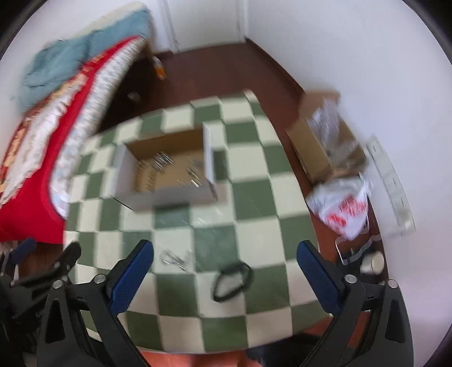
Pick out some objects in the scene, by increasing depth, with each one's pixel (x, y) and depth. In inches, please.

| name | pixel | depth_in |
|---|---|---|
| black strap loop | [247, 272] | 10.1 |
| metal clip | [195, 179] | 12.9 |
| cardboard box | [138, 186] | 13.0 |
| metal clip | [198, 164] | 13.5 |
| metal clip | [157, 165] | 13.7 |
| metal clip | [167, 159] | 13.8 |
| white plastic bag | [341, 204] | 22.0 |
| cardboard box | [315, 162] | 26.1 |
| clear plastic packaging | [339, 154] | 26.5 |
| clear plastic packaging | [324, 122] | 28.0 |

